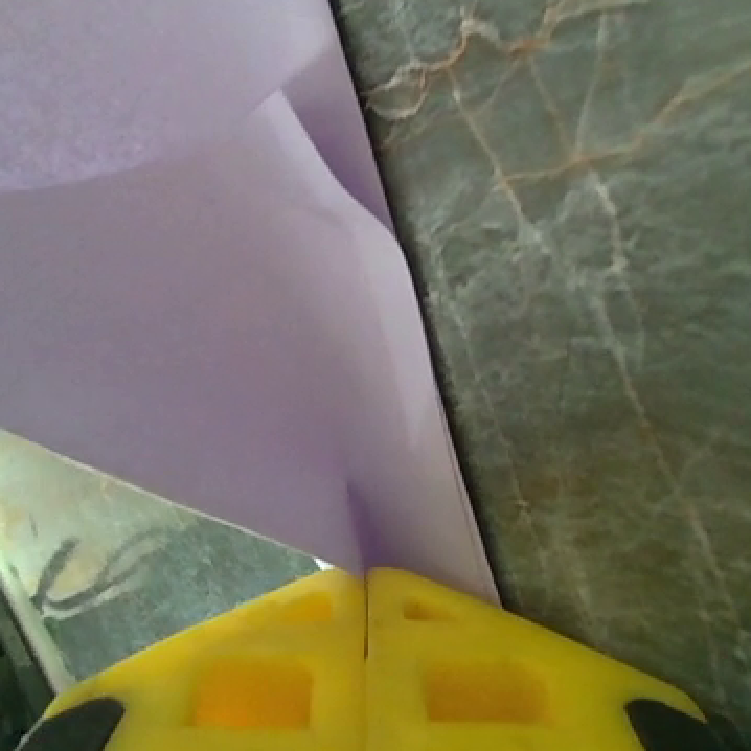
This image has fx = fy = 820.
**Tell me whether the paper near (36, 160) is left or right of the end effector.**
From what I can see, left.

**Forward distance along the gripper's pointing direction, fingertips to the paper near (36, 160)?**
Still 0.021 metres.

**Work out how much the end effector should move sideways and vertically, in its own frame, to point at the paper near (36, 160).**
Go 0.038 metres left and 0.047 metres up.

